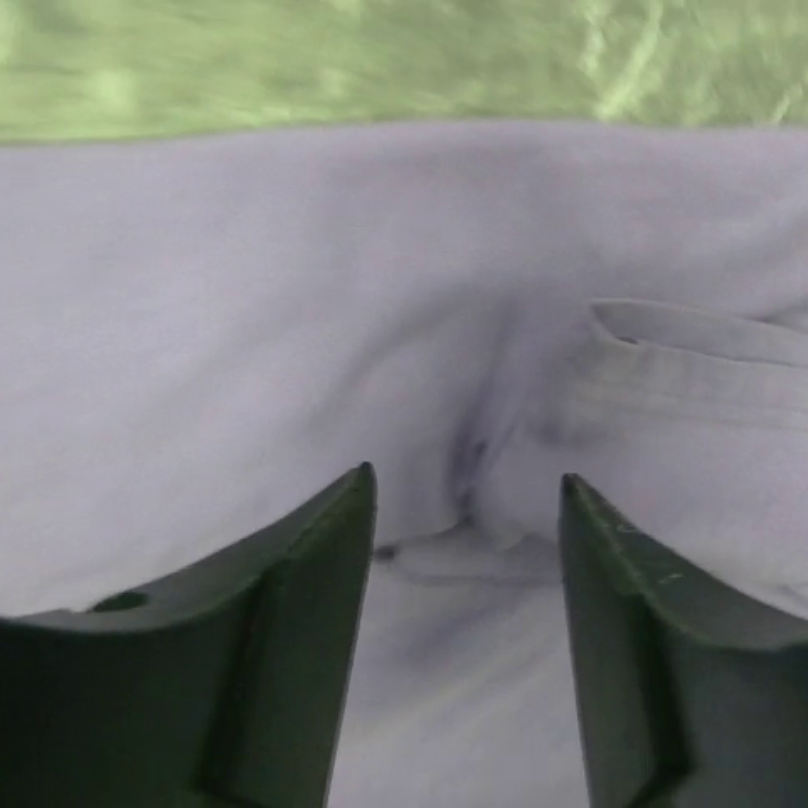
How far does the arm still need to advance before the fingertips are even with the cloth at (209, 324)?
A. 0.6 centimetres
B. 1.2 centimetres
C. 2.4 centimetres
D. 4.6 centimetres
D. 4.6 centimetres
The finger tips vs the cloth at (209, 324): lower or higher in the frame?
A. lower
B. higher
A. lower
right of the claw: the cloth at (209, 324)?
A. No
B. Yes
A. No
